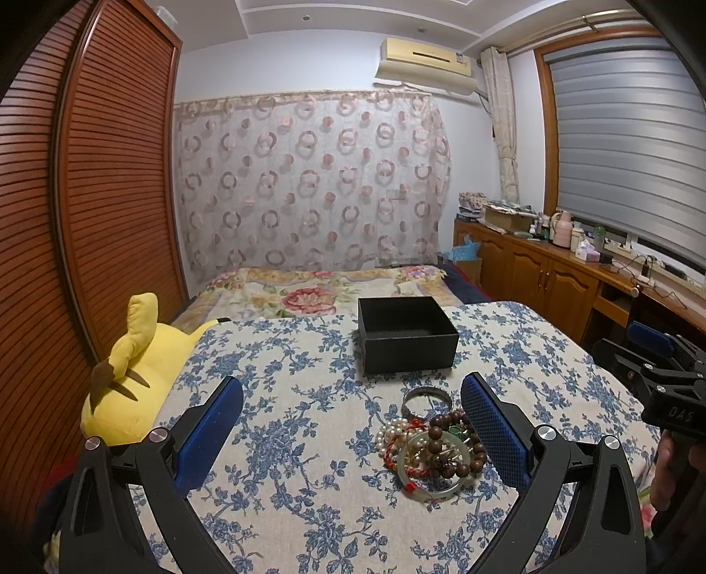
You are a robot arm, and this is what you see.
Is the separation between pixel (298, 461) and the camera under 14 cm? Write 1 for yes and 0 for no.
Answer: 0
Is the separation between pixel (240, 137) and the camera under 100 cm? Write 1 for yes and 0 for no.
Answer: 0
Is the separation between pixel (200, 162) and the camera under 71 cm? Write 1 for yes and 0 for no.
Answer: 0
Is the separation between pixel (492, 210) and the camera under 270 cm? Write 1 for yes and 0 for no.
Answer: 1
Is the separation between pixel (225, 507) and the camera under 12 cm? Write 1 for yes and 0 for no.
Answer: 0
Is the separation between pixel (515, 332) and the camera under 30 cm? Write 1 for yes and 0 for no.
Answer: 0
